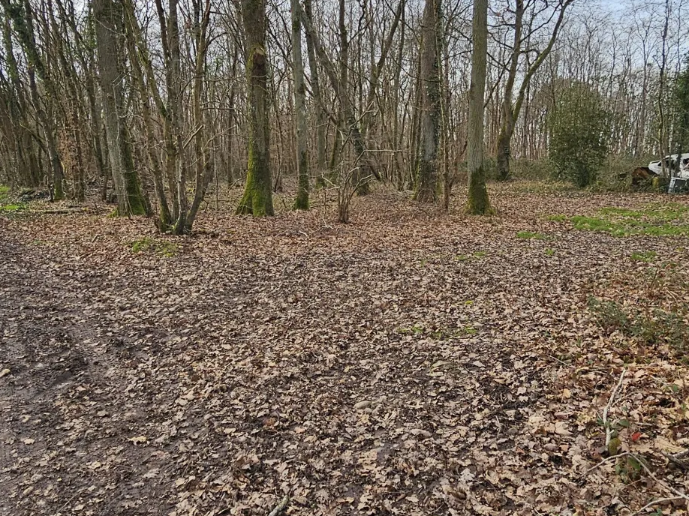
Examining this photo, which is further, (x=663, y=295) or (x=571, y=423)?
(x=663, y=295)

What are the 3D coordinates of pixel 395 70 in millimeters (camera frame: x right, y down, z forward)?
(1942, -7214, 21730)

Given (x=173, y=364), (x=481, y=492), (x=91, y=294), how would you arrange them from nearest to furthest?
(x=481, y=492), (x=173, y=364), (x=91, y=294)

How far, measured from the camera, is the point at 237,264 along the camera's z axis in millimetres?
9445

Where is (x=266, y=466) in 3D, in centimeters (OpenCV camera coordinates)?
(-54, 142, 407)

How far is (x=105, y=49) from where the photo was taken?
48.7 ft

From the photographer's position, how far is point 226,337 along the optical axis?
6.37 meters

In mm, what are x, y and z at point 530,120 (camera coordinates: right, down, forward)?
(11892, -8971, 36873)

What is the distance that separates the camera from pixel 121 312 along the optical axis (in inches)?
291

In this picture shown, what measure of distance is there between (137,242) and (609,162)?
17.3 m

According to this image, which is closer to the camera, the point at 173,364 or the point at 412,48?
the point at 173,364

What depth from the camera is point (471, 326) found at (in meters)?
6.13

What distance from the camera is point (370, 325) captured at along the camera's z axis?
21.0ft

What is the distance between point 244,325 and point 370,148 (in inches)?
343

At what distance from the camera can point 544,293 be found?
22.9 ft

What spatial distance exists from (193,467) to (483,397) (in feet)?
7.47

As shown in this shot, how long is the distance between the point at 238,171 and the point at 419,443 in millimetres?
35727

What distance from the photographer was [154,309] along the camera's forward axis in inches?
293

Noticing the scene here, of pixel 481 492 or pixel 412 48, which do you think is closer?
pixel 481 492

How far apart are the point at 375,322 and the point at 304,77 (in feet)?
44.2

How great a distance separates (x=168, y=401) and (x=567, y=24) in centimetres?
3286

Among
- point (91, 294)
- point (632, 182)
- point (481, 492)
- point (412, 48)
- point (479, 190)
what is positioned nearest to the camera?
point (481, 492)

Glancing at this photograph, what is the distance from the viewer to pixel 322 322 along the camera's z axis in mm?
6621
